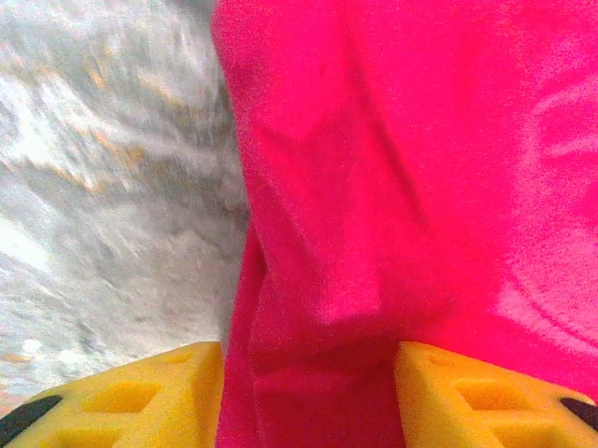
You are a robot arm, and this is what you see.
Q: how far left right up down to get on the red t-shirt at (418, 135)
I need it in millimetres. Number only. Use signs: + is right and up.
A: [30, 50]
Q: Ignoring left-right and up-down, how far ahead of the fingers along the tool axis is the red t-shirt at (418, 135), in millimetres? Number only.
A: 32
